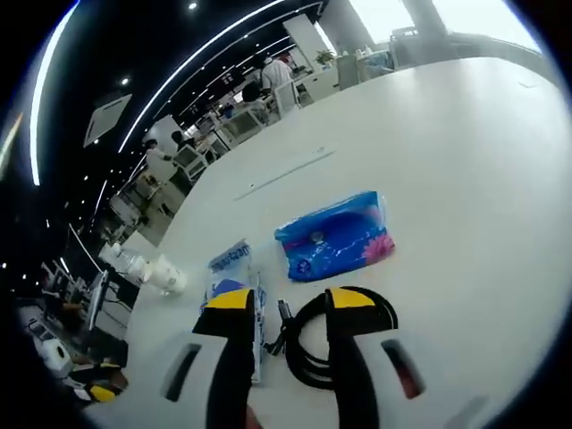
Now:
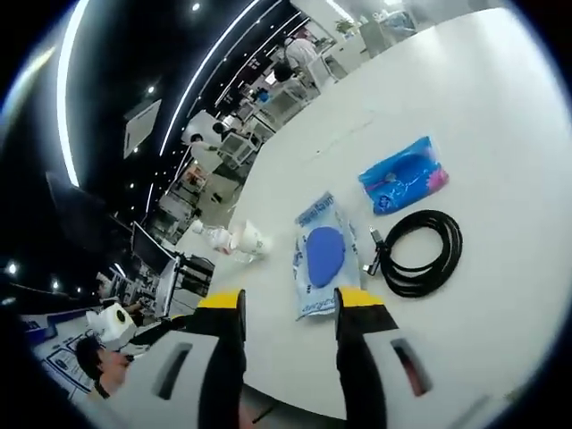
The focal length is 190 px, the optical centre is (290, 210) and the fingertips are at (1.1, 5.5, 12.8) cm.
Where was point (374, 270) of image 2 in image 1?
[275, 349]
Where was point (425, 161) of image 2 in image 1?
[366, 223]
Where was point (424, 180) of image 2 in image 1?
[360, 248]
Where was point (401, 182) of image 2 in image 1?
[329, 246]
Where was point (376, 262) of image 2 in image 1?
[280, 341]
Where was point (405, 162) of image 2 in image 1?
[338, 221]
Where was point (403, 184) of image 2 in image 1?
[331, 249]
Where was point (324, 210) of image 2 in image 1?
[237, 260]
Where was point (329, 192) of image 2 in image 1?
[245, 241]
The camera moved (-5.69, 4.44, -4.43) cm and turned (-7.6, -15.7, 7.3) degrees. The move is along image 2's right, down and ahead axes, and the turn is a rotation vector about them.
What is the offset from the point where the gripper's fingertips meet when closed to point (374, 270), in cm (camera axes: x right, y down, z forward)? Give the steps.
Same point in image 1: (275, 349)
Lens distortion: too large to triangulate
Depth by eye ≈ 21.3 cm
Right of the camera ≈ 10.5 cm
Down from the camera ≈ 7.5 cm
From the fingertips = (right, down, depth) - fingertips = (10.5, 7.5, 21.3) - (1.1, 5.5, 12.8) = (9.4, 2.0, 8.5) cm
Between the fingers? no
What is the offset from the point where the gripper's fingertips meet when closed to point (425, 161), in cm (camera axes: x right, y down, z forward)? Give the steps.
Same point in image 1: (366, 223)
Lens distortion: too large to triangulate
Depth by eye ≈ 20.9 cm
Right of the camera ≈ 18.9 cm
Down from the camera ≈ -6.9 cm
From the fingertips = (right, down, depth) - fingertips = (18.9, -6.9, 20.9) - (1.1, 5.5, 12.8) = (17.8, -12.4, 8.1) cm
Between the fingers? no
